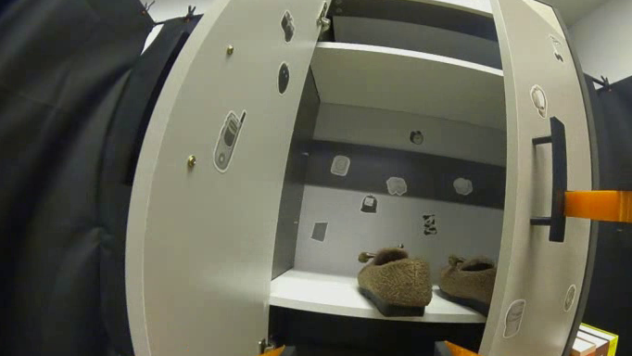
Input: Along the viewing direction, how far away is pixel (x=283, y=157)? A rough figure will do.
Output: approx. 41cm
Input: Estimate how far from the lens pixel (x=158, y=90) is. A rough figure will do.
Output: approx. 93cm
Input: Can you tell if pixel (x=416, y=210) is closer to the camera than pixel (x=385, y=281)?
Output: no
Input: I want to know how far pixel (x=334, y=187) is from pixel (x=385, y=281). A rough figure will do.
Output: approx. 35cm
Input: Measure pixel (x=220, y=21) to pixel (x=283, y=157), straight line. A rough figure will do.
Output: approx. 25cm
